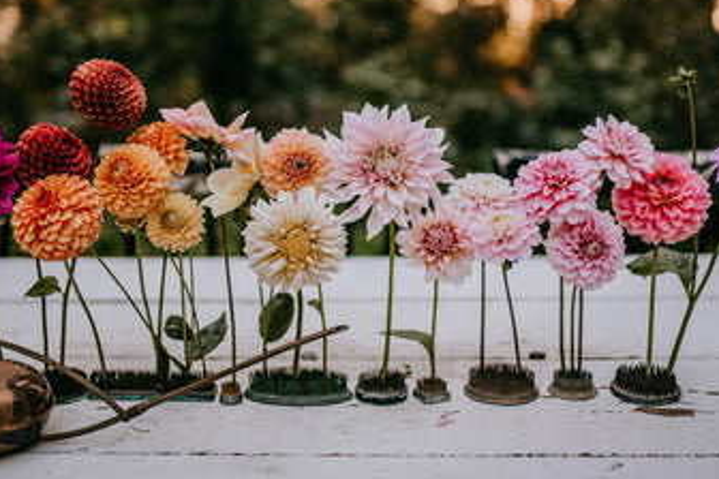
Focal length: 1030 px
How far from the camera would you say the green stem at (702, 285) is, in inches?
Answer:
approx. 41.6 inches
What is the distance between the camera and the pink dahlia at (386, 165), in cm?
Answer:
approx. 100.6 centimetres
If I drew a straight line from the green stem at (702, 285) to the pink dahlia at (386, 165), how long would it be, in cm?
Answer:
approx. 35.2 centimetres
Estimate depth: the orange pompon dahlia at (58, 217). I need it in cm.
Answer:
approx. 97.6 centimetres
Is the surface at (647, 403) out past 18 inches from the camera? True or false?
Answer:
true
